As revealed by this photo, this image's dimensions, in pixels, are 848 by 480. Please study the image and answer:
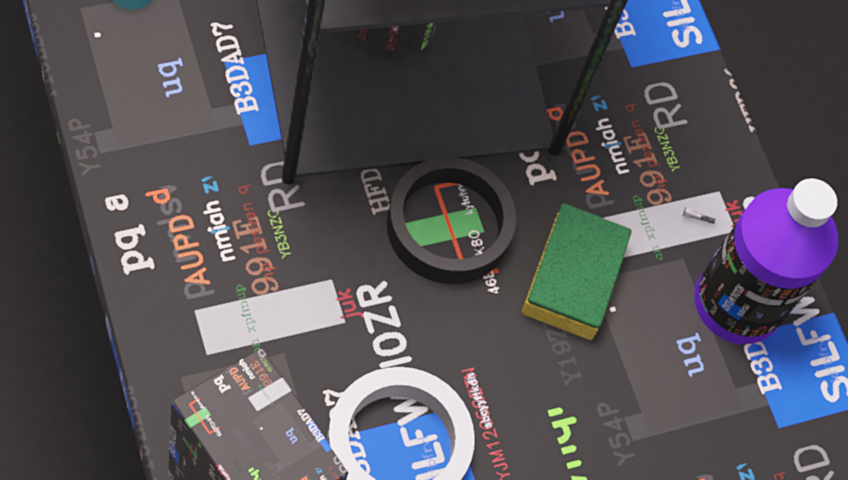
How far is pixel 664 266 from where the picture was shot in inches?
53.64

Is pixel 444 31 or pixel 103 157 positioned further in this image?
pixel 444 31

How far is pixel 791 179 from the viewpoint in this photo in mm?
2175

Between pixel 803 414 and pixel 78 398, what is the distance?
2.914 ft

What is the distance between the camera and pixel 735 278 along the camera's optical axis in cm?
127.4

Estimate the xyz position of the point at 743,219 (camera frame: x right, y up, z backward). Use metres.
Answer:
(0.223, 0.014, -1.250)

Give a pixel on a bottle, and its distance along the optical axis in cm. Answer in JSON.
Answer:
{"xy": [768, 262], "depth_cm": 123.4}

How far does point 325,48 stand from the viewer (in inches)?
55.05

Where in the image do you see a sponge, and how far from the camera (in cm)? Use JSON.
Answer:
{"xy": [577, 271], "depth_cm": 131.8}

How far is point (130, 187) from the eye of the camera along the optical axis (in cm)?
132.7

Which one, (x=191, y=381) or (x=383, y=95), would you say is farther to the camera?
(x=383, y=95)

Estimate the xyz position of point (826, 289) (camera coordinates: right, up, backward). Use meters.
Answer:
(0.476, -0.059, -2.115)

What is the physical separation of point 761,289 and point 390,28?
0.342 meters

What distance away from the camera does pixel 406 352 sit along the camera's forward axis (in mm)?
1301

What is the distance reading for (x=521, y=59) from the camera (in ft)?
4.658

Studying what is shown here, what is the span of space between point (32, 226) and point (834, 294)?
935mm

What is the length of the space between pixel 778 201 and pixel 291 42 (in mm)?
405

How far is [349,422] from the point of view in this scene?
1261 millimetres

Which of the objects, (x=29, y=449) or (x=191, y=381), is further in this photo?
(x=29, y=449)
